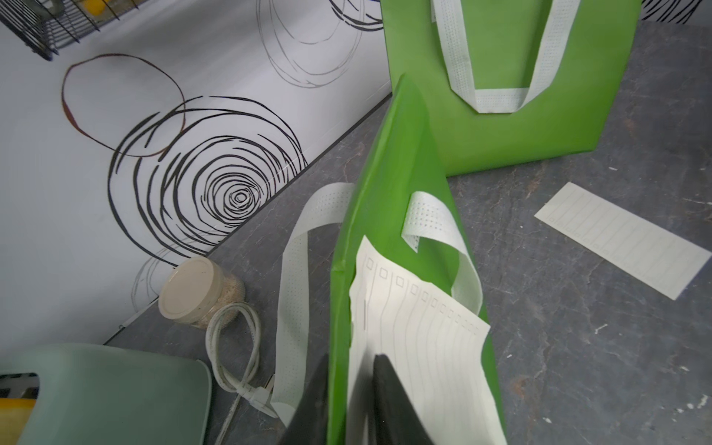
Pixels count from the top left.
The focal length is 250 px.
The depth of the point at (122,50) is 28.7 centimetres.
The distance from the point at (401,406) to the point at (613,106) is 53.4 centimetres.
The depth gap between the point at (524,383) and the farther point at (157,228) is 16.0 centimetres.
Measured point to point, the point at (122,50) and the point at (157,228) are 23.3 centimetres apart.
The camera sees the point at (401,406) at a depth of 6.7 centimetres.
